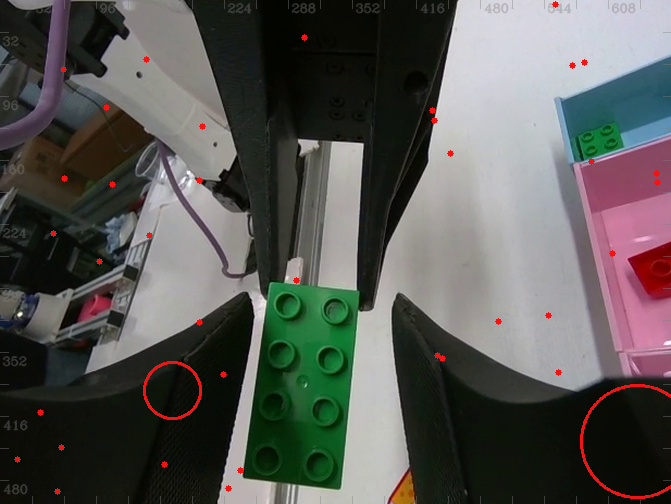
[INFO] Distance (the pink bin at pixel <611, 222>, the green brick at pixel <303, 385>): 34.4 cm.
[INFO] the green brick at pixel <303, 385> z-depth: 13.3 cm.
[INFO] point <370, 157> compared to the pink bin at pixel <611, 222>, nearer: Point <370, 157>.
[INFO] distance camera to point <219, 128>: 53.8 cm.
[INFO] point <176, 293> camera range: 79.9 cm.
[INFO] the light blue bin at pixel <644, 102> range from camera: 35.8 cm.
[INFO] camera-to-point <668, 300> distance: 31.1 cm.
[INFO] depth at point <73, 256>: 217.6 cm.
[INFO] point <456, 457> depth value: 6.7 cm.
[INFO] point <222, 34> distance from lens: 12.8 cm.
